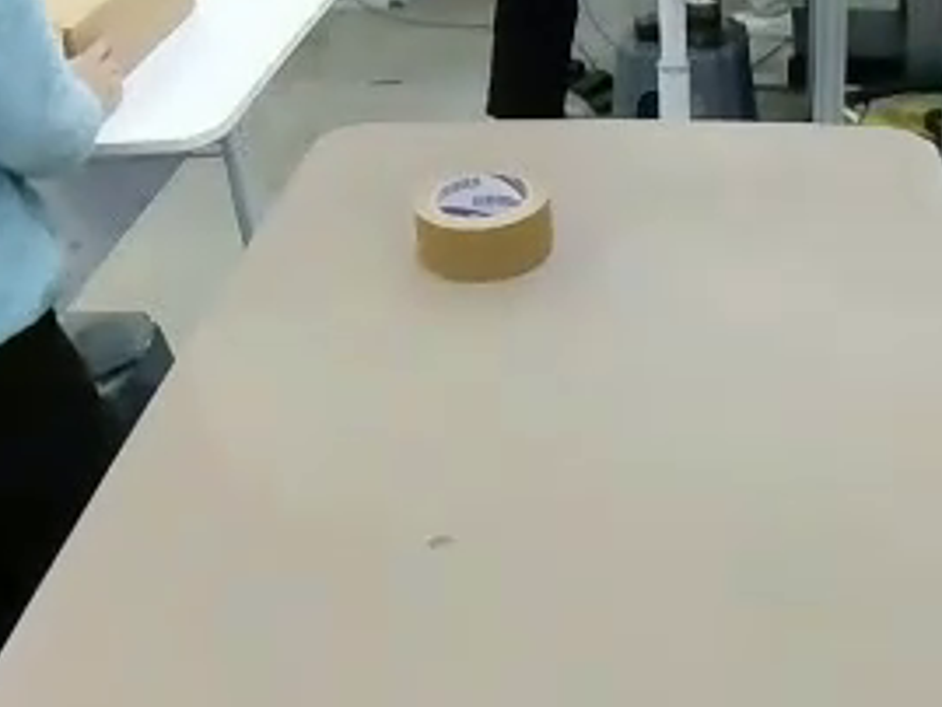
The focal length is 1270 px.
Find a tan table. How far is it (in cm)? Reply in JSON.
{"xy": [656, 652], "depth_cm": 67.0}
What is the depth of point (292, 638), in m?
0.71
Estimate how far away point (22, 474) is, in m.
1.15
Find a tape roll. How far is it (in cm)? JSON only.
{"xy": [481, 225], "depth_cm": 96.0}
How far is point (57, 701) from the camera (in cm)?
68.1
